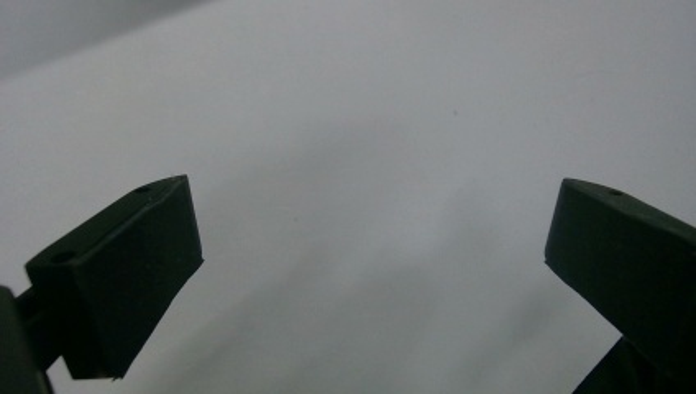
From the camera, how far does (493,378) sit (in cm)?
10.9

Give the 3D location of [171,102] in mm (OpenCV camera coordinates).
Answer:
(-85, -46, 171)

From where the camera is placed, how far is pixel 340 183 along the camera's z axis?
0.147 meters

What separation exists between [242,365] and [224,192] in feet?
0.217

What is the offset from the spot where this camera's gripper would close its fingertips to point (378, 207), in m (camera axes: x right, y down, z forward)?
(0.002, 0.002, 0.029)

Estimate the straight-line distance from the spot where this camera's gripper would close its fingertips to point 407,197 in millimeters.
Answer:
35

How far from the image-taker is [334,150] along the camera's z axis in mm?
156

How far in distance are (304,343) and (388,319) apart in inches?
1.12

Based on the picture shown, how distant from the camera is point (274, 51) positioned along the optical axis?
18.9cm

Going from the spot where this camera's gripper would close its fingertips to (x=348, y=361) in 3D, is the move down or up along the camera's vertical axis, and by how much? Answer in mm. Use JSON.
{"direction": "down", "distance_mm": 50}

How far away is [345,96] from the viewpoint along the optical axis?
0.173m

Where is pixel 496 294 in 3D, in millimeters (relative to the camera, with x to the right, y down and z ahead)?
(51, 34, 123)

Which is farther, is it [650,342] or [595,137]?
[595,137]

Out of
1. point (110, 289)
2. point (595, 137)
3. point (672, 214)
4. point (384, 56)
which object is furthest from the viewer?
point (384, 56)

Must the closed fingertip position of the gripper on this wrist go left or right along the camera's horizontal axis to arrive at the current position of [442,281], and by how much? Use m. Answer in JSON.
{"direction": "right", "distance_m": 0.023}

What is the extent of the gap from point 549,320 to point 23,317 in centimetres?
13.5

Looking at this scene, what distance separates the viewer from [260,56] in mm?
188

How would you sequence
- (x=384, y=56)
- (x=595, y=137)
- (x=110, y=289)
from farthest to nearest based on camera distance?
(x=384, y=56)
(x=595, y=137)
(x=110, y=289)

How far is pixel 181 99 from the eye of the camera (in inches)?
6.75

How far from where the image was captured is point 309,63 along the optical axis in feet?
0.607

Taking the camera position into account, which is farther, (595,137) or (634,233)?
(595,137)

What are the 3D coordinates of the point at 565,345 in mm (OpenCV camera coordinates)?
(70, 48, 114)

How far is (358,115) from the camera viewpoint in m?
0.166

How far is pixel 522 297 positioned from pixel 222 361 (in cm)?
10.2

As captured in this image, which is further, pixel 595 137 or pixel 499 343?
pixel 595 137

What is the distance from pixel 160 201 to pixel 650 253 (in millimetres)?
97

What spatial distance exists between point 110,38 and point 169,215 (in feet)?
0.574
